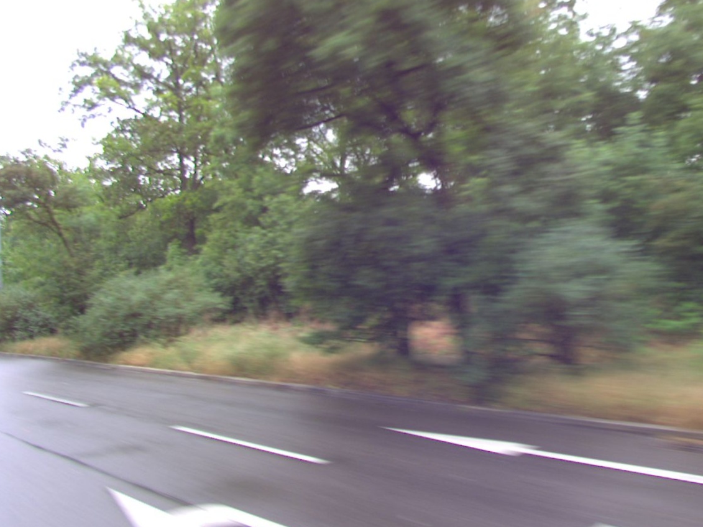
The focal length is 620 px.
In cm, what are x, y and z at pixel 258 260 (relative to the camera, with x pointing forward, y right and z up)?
(2487, -353, 7)

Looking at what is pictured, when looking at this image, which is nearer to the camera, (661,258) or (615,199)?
(661,258)

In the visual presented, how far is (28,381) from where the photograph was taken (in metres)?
15.6

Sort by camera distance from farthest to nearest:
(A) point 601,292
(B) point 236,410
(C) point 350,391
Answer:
(B) point 236,410, (C) point 350,391, (A) point 601,292

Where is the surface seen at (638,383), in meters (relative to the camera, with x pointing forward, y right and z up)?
(7.11, 3.49, -1.42)

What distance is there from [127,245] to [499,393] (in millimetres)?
37312

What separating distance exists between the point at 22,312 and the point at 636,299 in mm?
23821

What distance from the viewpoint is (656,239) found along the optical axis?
1527 cm

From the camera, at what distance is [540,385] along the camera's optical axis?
8.17m

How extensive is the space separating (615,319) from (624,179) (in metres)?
6.85

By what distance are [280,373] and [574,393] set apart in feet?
21.2

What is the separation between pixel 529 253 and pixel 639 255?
64.3 inches

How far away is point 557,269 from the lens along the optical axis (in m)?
7.63

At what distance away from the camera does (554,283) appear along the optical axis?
745cm

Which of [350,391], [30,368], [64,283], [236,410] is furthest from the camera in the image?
[64,283]

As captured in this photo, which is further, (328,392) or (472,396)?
(328,392)

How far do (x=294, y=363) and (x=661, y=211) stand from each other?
350 inches

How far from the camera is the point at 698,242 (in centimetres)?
1332

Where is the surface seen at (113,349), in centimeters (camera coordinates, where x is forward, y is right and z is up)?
(1854, -666, -239)

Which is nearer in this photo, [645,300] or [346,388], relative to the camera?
[645,300]

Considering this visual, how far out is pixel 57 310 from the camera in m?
22.6

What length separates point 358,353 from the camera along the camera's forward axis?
1295cm

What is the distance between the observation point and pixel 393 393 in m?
9.97
